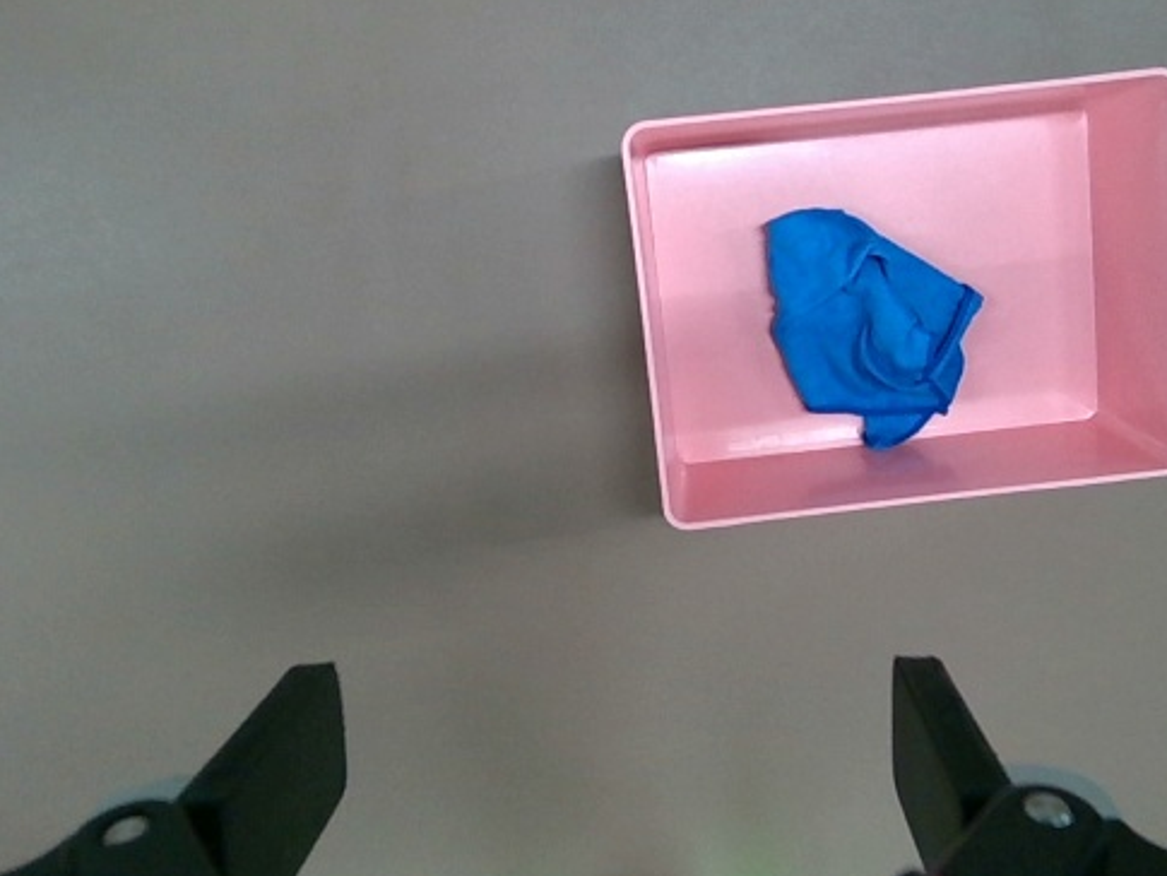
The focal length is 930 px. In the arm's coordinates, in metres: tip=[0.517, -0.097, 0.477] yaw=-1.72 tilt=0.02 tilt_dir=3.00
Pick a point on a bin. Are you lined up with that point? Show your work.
Bin: at (650, 359)
Where the gripper would land: (655, 340)
Error right in the image ≈ -0.003 m
Error up in the image ≈ -0.009 m
Image right, in the arm's axes = (cos(yaw), sin(yaw)) = (cos(-1.72), sin(-1.72)) = (-0.149, -0.989)
Image up, in the arm's axes = (-sin(yaw), cos(yaw)) = (0.989, -0.149)
Move = error right × image right + error up × image up = -0.003 × (-0.149, -0.989) + (-0.009) × (0.989, -0.149) = (-0.008, 0.004) m
Target = tip + move = (0.517, -0.097) + (-0.008, 0.004) = (0.509, -0.093) m
Length of the move = √((-0.008)² + 0.004²) = 0.009 m
Lined up (within 0.02 m)? 0.009 < 0.02, so yes
